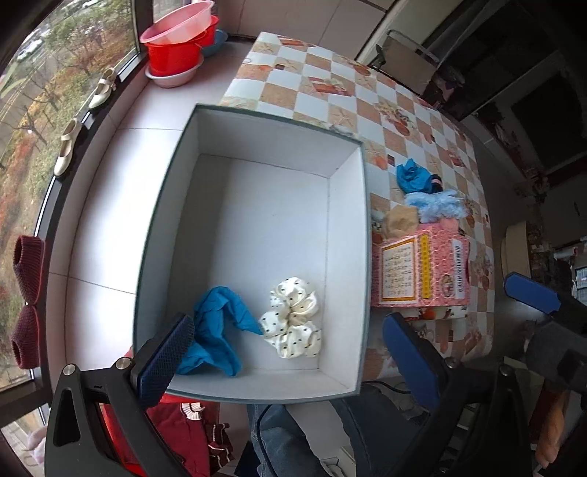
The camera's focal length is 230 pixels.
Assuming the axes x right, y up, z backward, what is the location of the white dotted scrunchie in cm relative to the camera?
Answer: (0.1, -8.8, -23.7)
